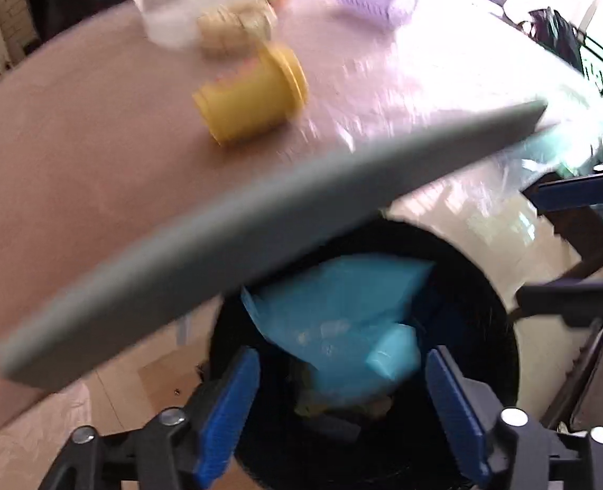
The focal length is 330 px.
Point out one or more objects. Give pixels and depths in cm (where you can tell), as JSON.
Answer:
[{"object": "table", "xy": [54, 185]}, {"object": "yellow cup", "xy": [252, 95], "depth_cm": 11.5}]

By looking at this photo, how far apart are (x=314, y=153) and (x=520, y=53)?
0.29m

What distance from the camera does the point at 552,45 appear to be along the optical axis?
1.08 meters

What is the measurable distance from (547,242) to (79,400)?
57.79 inches

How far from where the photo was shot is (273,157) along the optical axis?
0.438ft

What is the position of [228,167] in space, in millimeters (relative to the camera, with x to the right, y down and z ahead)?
(-31, -32, 131)

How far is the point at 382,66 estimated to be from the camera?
0.590ft

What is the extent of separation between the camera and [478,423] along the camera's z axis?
0.212ft

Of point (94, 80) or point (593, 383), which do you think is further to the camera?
point (593, 383)

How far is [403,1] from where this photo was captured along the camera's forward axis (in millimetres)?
215

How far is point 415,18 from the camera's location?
0.24 m

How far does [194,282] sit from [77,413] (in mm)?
425

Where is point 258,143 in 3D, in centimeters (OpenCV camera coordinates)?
(-2.0, -4.5, 13.8)

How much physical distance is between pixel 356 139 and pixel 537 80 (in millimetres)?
221

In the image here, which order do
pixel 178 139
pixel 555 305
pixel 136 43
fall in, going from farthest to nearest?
pixel 136 43, pixel 178 139, pixel 555 305

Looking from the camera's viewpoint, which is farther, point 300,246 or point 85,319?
point 300,246

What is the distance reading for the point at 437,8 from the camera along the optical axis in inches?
11.06

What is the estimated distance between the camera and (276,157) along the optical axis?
0.13m
